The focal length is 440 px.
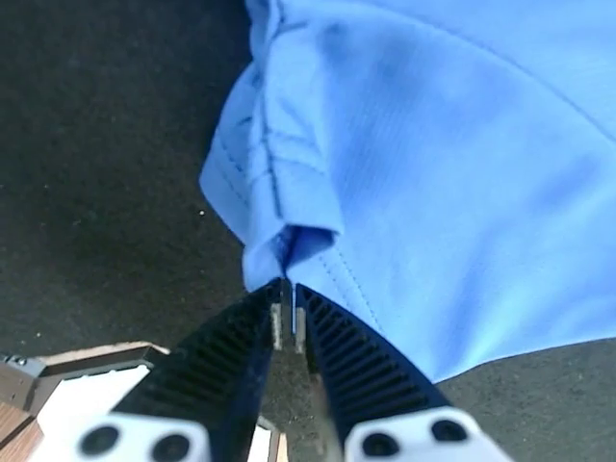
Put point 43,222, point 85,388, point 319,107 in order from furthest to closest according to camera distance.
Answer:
point 85,388, point 43,222, point 319,107

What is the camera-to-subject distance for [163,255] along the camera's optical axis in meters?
0.149

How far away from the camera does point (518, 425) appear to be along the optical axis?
0.173 meters

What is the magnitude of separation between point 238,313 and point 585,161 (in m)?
0.096

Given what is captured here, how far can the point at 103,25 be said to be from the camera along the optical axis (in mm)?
108

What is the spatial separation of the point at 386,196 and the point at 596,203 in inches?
2.16

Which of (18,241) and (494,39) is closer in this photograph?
(494,39)

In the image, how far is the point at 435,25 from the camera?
99mm

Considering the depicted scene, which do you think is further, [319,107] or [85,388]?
[85,388]

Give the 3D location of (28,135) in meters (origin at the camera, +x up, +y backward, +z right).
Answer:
(0.026, -0.129, -0.080)

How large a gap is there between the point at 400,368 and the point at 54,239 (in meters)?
0.124

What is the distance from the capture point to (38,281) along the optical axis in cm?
16.4

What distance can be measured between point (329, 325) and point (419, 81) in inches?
2.47

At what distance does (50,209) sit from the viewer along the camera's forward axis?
143 mm

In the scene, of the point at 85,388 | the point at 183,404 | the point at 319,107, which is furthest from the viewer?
the point at 85,388

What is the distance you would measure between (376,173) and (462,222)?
2.9cm

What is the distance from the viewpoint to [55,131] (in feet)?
0.416

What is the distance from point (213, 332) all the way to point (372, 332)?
0.037 m

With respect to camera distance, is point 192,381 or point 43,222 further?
point 43,222

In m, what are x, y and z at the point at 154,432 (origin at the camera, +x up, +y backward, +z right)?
(-0.035, -0.074, -0.025)

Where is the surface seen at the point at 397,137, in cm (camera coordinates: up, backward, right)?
(2.3, -11.3, 2.5)

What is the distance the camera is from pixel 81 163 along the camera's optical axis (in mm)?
132

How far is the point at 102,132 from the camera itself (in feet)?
0.409
